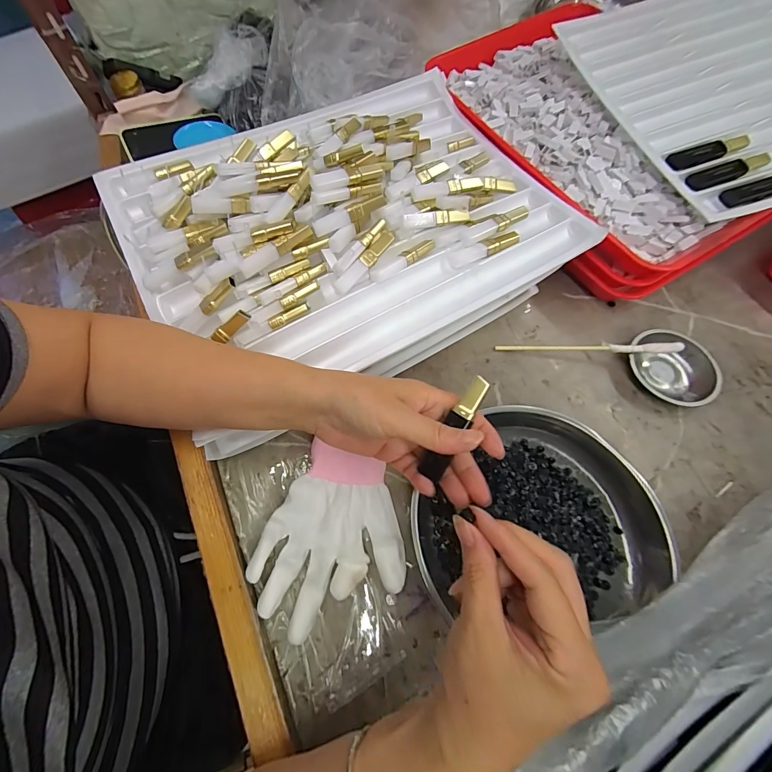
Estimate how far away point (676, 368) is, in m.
0.364
